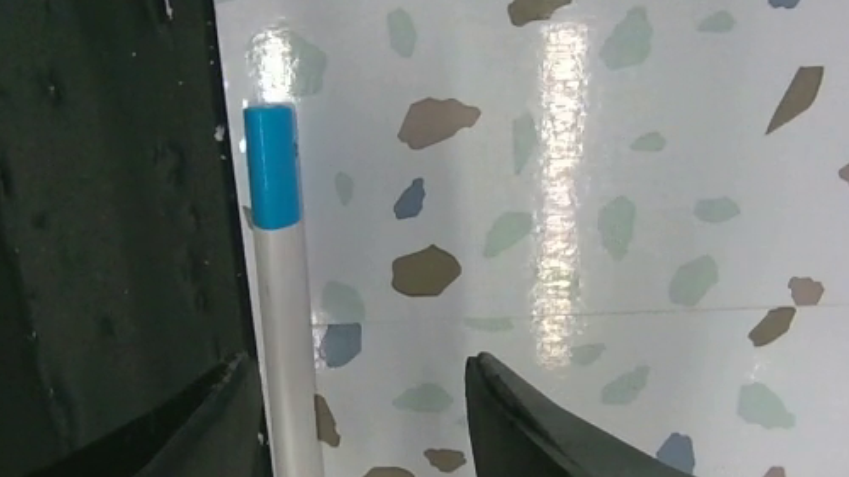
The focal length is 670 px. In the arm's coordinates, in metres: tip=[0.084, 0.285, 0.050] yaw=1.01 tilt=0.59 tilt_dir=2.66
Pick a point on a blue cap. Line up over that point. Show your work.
Blue cap: at (269, 123)
Where the gripper would land: (369, 307)
Error right in the image: about -0.025 m
Error up in the image: about 0.051 m
Image right, in the arm's axes = (cos(yaw), sin(yaw)) = (cos(1.01), sin(1.01)) = (0.532, 0.847)
Image up, in the arm's axes = (-sin(yaw), cos(yaw)) = (-0.847, 0.532)
Move = error right * image right + error up * image up = -0.025 * (0.532, 0.847) + 0.051 * (-0.847, 0.532) = (-0.056, 0.006) m
New position = tip + move = (0.084, 0.285) + (-0.056, 0.006) = (0.028, 0.291) m
Length of the move = sqrt((-0.056)^2 + 0.006^2) = 0.056 m
Lined up already (within 0.02 m)? 0.056 >= 0.02, so no
